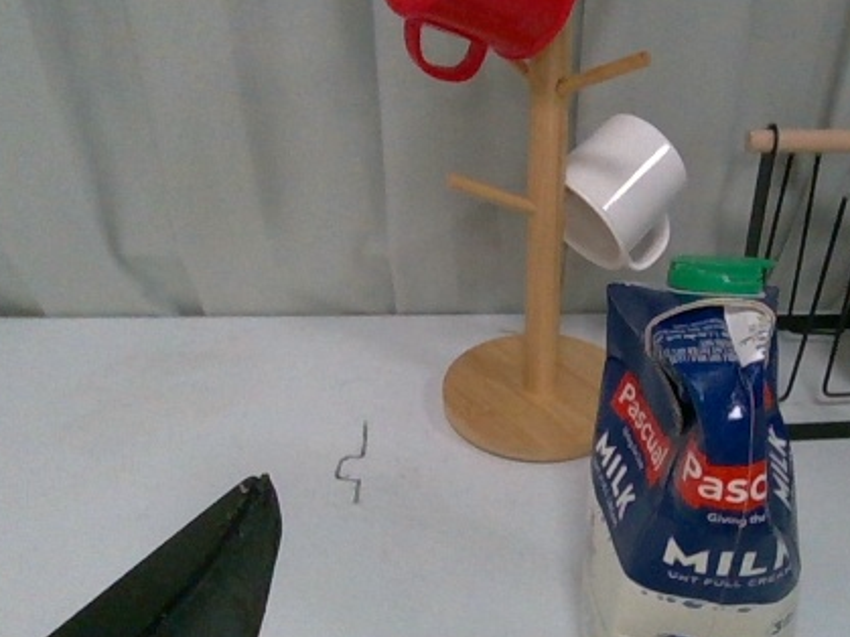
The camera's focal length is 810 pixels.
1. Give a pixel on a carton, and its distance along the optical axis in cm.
(694, 518), 24 centimetres
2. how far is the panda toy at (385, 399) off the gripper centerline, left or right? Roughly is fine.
not in this picture
